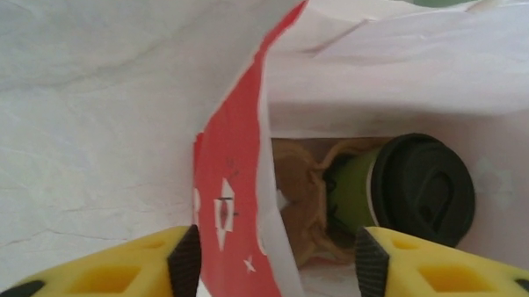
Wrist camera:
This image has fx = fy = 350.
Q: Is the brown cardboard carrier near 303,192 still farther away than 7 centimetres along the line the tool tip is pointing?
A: Yes.
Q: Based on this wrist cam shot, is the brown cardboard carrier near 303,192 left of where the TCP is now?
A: No.
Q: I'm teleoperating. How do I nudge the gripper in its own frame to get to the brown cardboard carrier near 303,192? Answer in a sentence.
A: The gripper should go 2.3 centimetres to the right, 11.4 centimetres down and 16.4 centimetres forward.
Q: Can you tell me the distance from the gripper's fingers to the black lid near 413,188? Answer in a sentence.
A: The straight-line distance between the gripper tips and the black lid near 413,188 is 16.4 centimetres.
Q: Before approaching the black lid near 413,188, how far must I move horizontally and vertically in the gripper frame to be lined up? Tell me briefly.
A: It's 9.1 centimetres to the right and 7.2 centimetres down.
